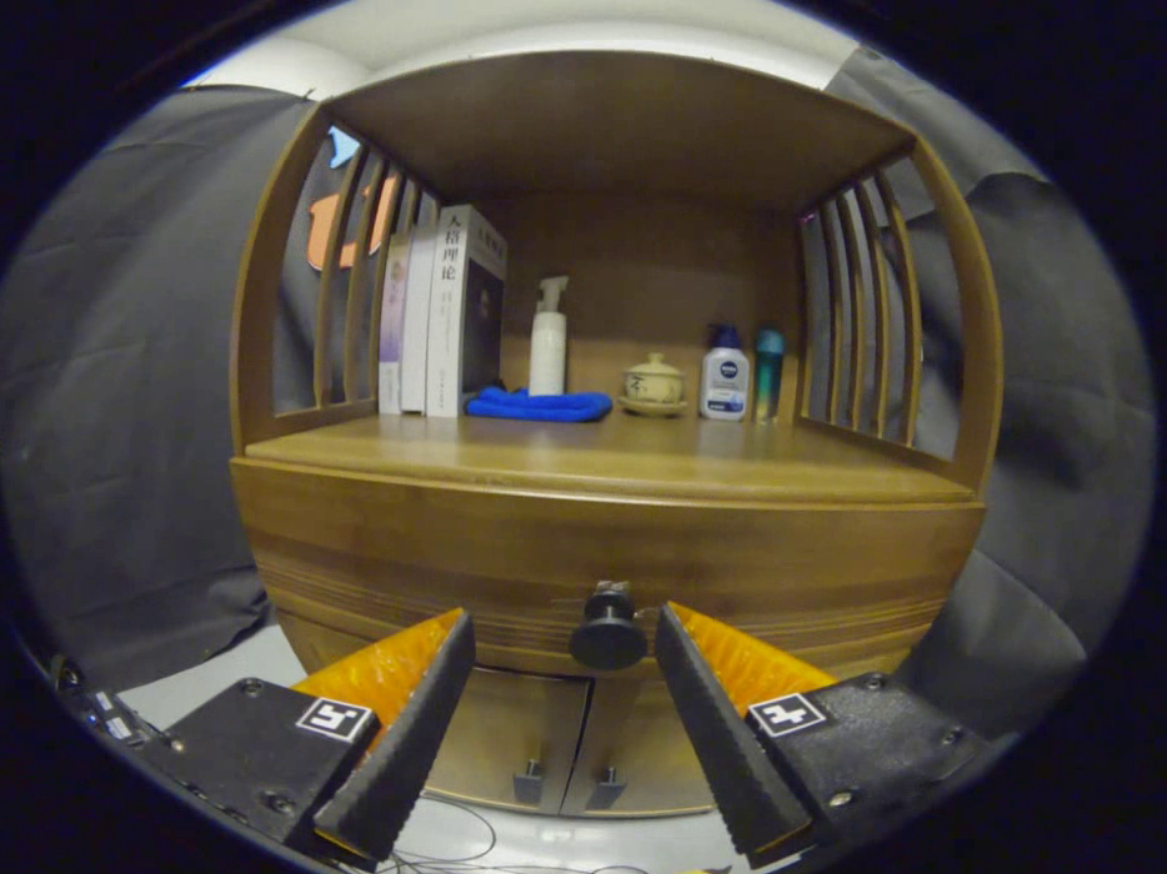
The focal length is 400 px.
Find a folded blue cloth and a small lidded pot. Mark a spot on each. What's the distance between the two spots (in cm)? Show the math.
Folded blue cloth: pixel (540, 405), depth: about 41.3 cm
Small lidded pot: pixel (655, 382), depth: about 45.7 cm
Gap in the image plane: about 13.6 cm
Depth gap = 45.7 - 41.3 = 4.4 cm
Total distance = sqrt(gap in the image plane^2 + depth gap^2) = sqrt(13.6^2 + 4.4^2) = 14.3 cm
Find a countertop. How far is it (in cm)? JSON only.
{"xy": [606, 460], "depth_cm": 24.5}
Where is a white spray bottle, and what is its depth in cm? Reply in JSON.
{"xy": [550, 337], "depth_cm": 48.1}
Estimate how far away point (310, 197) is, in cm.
72.0
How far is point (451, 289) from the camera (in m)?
0.365
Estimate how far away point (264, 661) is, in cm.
61.0
